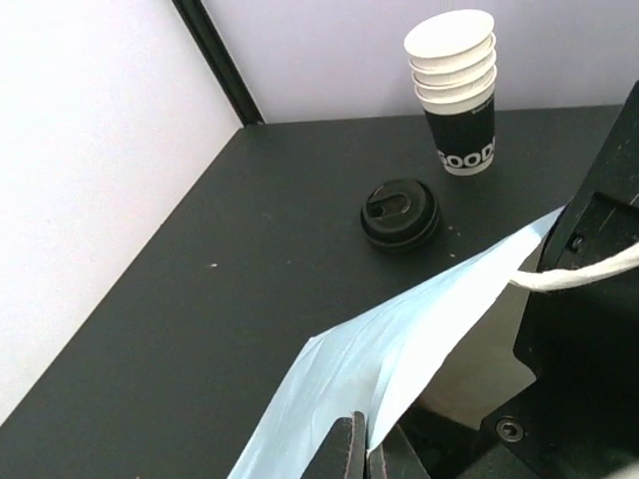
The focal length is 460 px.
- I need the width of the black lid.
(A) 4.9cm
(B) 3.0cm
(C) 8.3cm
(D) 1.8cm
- (C) 8.3cm
